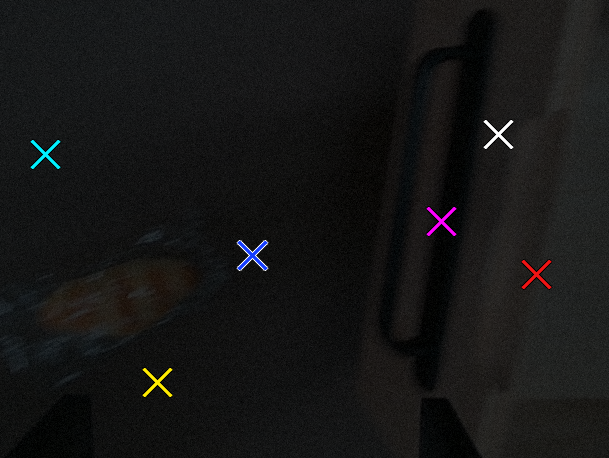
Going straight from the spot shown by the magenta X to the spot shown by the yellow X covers 34 centimeters.
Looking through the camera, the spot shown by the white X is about 27 centimeters away.
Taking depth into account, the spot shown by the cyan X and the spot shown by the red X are 39 centimeters apart.
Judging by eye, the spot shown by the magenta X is 30 centimeters from the camera.
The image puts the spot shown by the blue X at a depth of 53 centimeters.
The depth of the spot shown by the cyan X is 46 centimeters.
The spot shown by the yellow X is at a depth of 53 centimeters.
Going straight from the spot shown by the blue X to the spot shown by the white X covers 31 centimeters.
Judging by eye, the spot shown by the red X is 26 centimeters from the camera.
